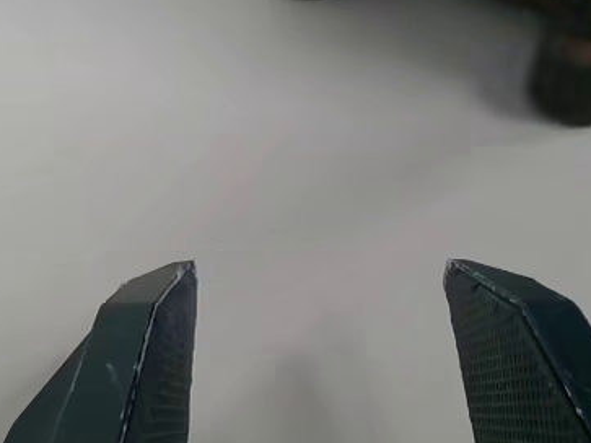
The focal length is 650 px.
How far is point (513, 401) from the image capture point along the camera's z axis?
0.078 m

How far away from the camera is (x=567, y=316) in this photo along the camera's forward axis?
0.076 meters

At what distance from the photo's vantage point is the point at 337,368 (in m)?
0.121

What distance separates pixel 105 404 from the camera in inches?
2.51

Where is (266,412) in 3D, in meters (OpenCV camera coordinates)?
(-0.005, 0.035, 0.116)

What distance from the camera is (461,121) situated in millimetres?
174

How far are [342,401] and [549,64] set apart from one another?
0.343 feet

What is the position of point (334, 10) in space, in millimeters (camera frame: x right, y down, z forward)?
(12, -68, 208)

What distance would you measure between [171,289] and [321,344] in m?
0.048

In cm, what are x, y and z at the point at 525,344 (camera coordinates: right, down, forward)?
(2.6, 1.4, 7.4)

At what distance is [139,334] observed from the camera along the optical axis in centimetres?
7.2

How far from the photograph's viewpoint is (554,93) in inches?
6.64

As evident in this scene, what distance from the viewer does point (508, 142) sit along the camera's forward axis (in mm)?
169

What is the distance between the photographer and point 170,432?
0.075 m

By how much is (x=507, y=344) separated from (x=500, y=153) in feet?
0.315
